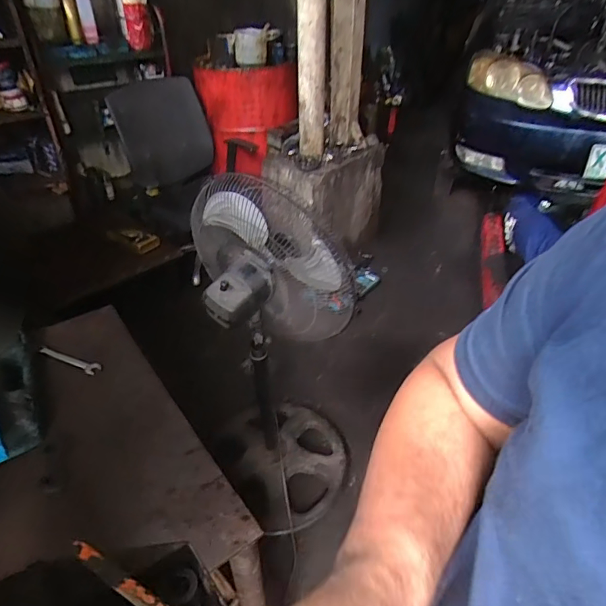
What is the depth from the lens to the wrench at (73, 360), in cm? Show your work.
Opposite edges: (38, 350), (101, 370)
Real span across the line of sight ≈ 12.4 cm
Span in the image = √((101 - 38)² + (370 - 350)²) = 66 px
Focal length ≈ 460 px
Distance = focal length · real span / span in the image = 460 · 12.4 / 66 = 86.4 cm
